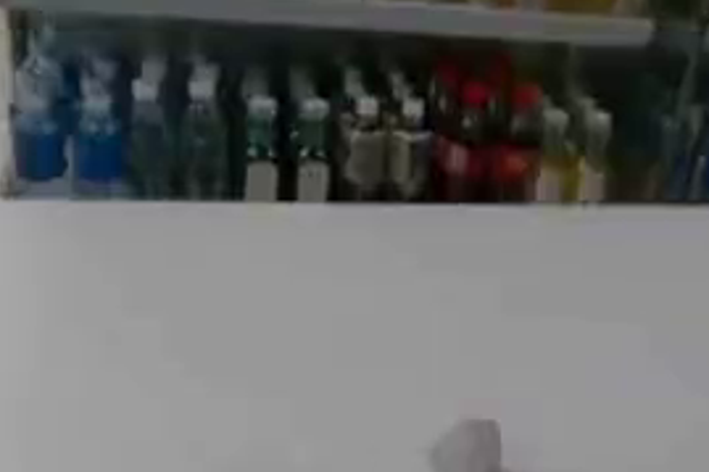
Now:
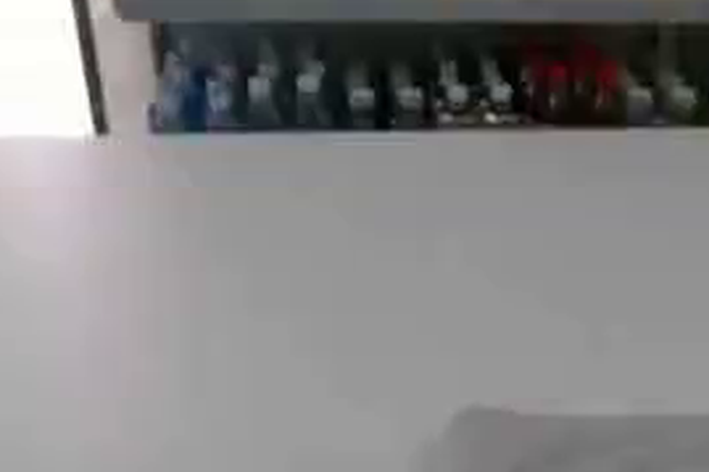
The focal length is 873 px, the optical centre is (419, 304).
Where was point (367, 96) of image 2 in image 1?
[269, 106]
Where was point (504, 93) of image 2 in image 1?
[416, 109]
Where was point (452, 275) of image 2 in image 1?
[522, 440]
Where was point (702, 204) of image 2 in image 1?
out of view
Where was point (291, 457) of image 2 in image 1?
out of view
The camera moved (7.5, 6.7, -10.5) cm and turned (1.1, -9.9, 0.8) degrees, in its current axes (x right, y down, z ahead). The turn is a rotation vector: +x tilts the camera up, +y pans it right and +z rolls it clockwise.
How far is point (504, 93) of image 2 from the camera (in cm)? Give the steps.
In image 1: (416, 109)
Lens distortion: small
With the camera's turn undone = (416, 109) rotated by (-1.1, 9.9, -0.8) degrees = (565, 123)
Shift in x = 565 - 504 = 61 px
Pixels from centre = 565 - 419 = 146 px
Depth = (focal length · move right - pixels from centre · move ahead) / shift = (873 · 7.5 - 146 · (-10.5)) / 61 = (6547.5 - (-1533)) / 61 = 8080.5 / 61 = 132.5 cm
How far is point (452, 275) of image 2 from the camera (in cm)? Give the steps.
In image 1: (522, 440)
Lens distortion: small
With the camera's turn undone = (522, 440) rotated by (-1.1, 9.9, -0.8) degrees = (682, 460)
Shift in x = 682 - 452 = 230 px
Pixels from centre = 682 - 419 = 263 px
Depth = (focal length · move right - pixels from centre · move ahead) / shift = (873 · 7.5 - 263 · (-10.5)) / 230 = (6547.5 - (-2761.5)) / 230 = 9309 / 230 = 40.5 cm
